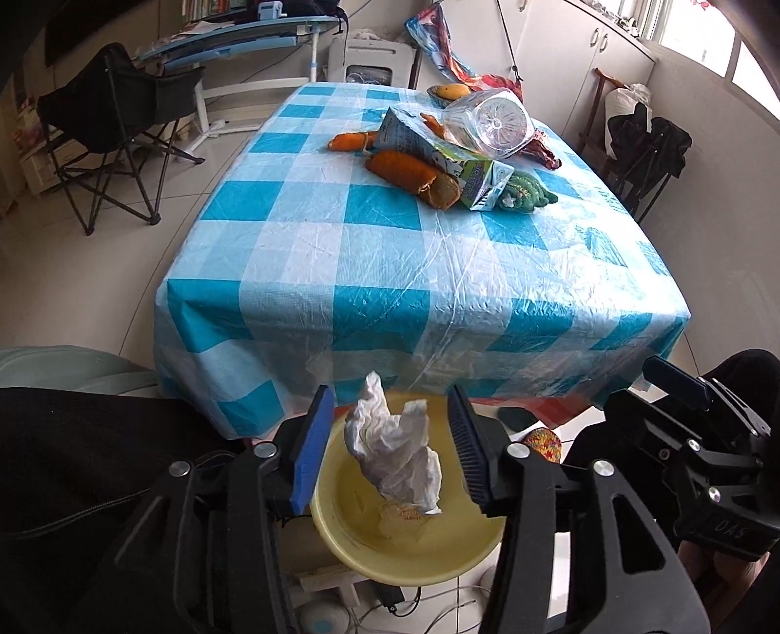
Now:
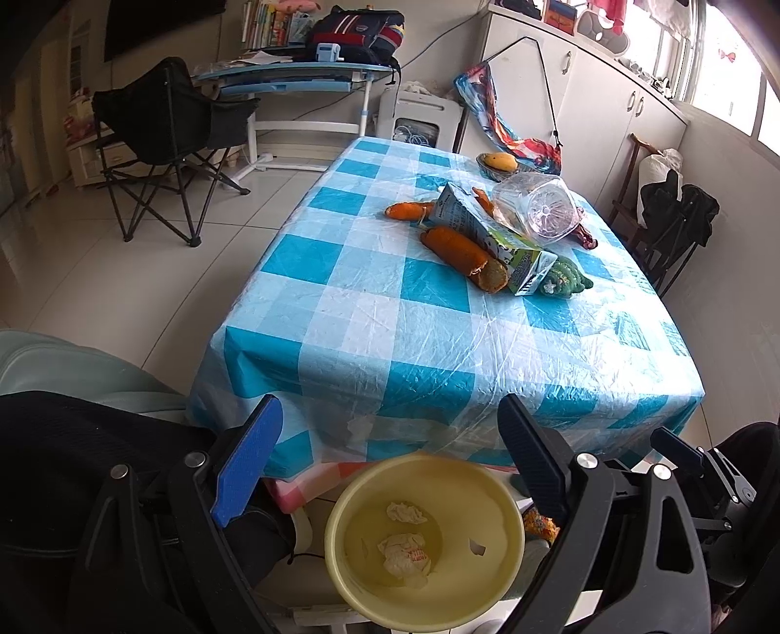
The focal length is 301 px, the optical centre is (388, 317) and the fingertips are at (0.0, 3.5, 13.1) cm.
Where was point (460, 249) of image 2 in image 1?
[406, 168]
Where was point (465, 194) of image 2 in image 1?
[409, 116]
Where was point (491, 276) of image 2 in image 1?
[442, 192]
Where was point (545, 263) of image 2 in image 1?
[500, 174]
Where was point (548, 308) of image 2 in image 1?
[510, 223]
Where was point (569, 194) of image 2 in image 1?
[522, 109]
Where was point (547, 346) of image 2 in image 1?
[511, 260]
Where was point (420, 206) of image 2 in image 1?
[363, 134]
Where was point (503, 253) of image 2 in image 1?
[452, 166]
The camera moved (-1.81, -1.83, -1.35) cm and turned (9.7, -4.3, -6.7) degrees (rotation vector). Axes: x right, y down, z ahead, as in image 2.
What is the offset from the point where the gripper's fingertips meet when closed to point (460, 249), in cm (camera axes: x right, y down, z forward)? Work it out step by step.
Same point in image 1: (406, 168)
Lens distortion: small
Corrected for the turn = (406, 168) rotated by (-9.7, 4.3, 6.7) degrees = (440, 230)
Disparity in x = 440 − 460 = -20 px
Pixels from centre = 440 − 388 = 52 px
Depth = (focal length × move right − pixels from centre × move ahead) / disparity = (301 × (-1.81) − 52 × (-1.35)) / (-20) = (-544.81 − (-70.2)) / (-20) = -474.61 / (-20) = 23.7 cm
Right of the camera ≈ 5.9 cm
Down from the camera ≈ -5.6 cm
Offset = (right, down, depth) − fingertips = (5.9, -5.6, 23.7) − (0.0, 3.5, 13.1) = (5.9, -9.1, 10.6) cm
If I closed now, would that point be between the fingertips? no
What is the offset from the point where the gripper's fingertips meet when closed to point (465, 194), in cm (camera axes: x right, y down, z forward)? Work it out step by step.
Same point in image 1: (409, 116)
Lens distortion: noticeable, but triangulation still works here
Corrected for the turn = (409, 116) rotated by (-9.7, 4.3, 6.7) degrees = (448, 186)
Disparity in x = 448 − 465 = -17 px
Pixels from centre = 448 − 388 = 60 px
Depth = (focal length × move right − pixels from centre × move ahead) / disparity = (301 × (-1.81) − 60 × (-1.35)) / (-17) = (-544.81 − (-81)) / (-17) = -463.81 / (-17) = 27.3 cm
Right of the camera ≈ 7.6 cm
Down from the camera ≈ -12.1 cm
Offset = (right, down, depth) − fingertips = (7.6, -12.1, 27.3) − (0.0, 3.5, 13.1) = (7.6, -15.6, 14.2) cm
If I closed now, would that point be between the fingertips? no
